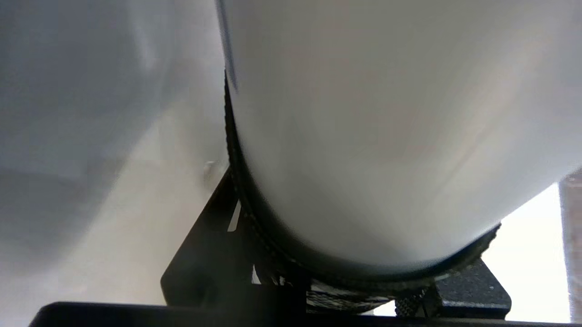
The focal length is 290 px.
The spot at pixel (501, 265) appears at a camera distance of 24 cm.
The image puts the spot at pixel (504, 248) at a depth of 24 cm.
A string stretched from the spot at pixel (559, 294) to the spot at pixel (501, 265) would measure 6 cm.
The spot at pixel (514, 221) sits 25 cm from the camera.
From the look of it, the spot at pixel (526, 265) is 24 cm from the camera.
